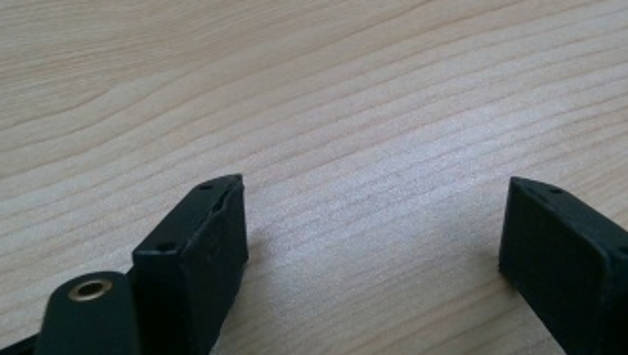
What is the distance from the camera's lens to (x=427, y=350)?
9.3 cm

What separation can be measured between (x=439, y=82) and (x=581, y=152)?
48 millimetres

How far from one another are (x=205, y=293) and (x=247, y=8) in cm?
11.8

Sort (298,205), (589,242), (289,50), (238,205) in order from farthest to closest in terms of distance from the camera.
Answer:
(289,50) → (298,205) → (238,205) → (589,242)

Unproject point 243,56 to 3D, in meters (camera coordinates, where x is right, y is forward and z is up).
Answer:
(-0.024, 0.143, 0.042)

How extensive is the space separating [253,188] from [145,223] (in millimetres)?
30

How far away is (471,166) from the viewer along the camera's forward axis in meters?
0.117

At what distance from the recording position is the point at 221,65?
0.464 feet

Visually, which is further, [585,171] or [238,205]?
[585,171]

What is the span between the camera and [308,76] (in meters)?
0.137

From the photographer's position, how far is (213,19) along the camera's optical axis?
15.3cm

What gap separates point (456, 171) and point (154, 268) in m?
0.084

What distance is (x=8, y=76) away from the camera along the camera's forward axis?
14.2 cm

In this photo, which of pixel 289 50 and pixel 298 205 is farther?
pixel 289 50

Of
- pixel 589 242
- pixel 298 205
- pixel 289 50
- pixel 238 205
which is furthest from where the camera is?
pixel 289 50

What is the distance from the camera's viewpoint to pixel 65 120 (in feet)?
0.432

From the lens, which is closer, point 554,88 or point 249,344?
point 249,344

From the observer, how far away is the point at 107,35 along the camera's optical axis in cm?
15.1

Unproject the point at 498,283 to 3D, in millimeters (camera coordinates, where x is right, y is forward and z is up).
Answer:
(46, 100, -26)

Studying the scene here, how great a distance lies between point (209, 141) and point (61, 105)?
0.052 m

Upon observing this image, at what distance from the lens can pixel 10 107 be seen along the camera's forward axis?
13.5cm

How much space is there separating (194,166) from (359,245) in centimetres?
5.3

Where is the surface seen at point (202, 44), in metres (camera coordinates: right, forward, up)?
(-0.039, 0.147, 0.047)
